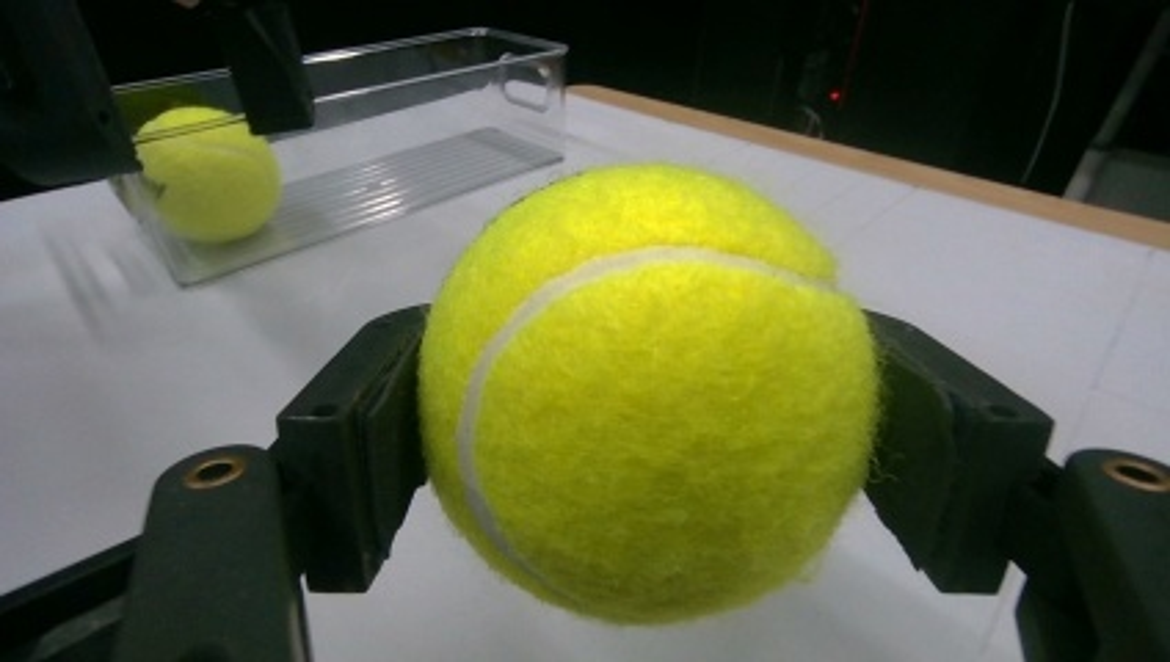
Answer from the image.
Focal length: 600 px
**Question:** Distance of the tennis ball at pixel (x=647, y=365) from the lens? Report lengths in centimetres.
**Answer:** 5.6 cm

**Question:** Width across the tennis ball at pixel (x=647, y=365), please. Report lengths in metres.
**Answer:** 0.053 m

